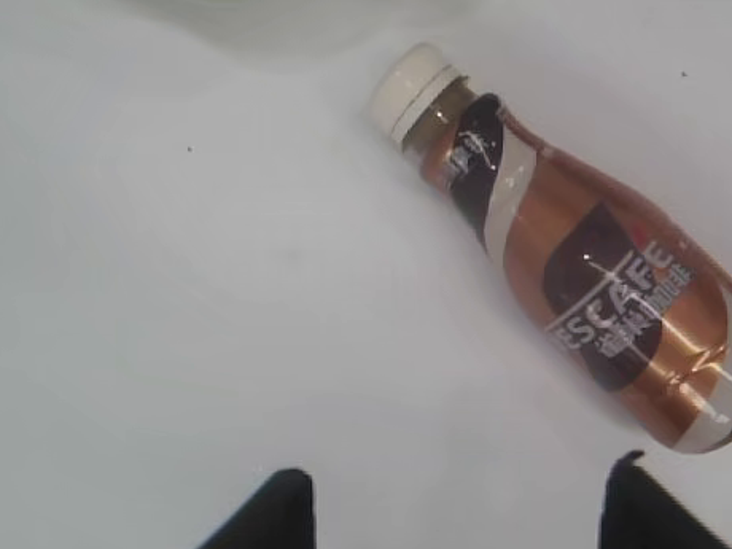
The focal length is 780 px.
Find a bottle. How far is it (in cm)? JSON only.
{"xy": [607, 276], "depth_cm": 24.3}
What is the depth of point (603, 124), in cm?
29.7
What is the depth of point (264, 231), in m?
0.287
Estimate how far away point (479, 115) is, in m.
0.253
